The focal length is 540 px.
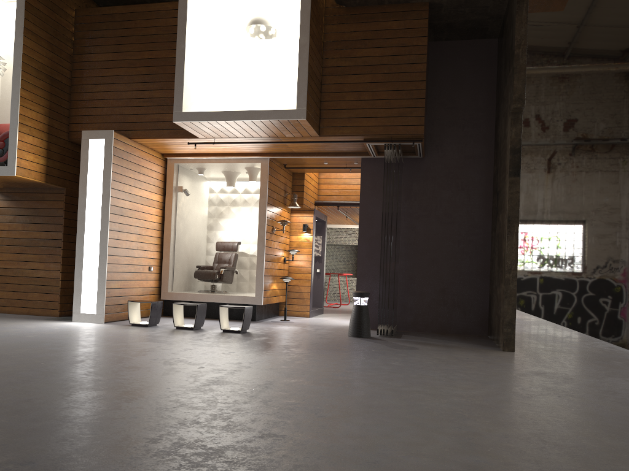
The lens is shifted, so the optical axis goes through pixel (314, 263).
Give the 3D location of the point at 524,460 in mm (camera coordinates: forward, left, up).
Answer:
(2815, -1085, -1024)

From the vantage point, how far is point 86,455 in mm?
2616

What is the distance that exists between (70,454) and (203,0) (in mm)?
7732

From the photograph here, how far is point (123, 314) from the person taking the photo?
30.0 feet

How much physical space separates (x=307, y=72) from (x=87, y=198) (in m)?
4.06

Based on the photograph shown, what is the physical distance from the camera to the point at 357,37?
27.4 feet

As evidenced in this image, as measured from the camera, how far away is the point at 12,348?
5.75 m

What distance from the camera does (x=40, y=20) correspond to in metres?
8.63

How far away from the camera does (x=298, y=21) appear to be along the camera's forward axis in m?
9.39

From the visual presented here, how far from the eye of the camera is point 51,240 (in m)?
9.40

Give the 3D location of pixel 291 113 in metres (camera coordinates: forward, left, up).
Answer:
(7.58, 0.32, 2.08)

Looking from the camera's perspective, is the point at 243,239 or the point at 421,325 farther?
the point at 243,239

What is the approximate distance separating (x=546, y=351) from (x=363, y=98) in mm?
4532

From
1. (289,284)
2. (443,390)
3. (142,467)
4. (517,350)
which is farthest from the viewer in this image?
(289,284)

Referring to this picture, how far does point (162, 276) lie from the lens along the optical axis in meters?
10.3

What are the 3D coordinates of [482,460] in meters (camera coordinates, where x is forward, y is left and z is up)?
(2.78, -0.86, -1.01)

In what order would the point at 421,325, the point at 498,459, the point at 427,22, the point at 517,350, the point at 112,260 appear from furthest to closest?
the point at 421,325 > the point at 112,260 > the point at 427,22 > the point at 517,350 > the point at 498,459

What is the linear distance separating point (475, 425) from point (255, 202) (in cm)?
889

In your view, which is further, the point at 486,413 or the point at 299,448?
the point at 486,413

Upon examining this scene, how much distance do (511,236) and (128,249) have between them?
610 centimetres

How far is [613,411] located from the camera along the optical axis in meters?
4.01

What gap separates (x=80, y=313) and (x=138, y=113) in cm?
343
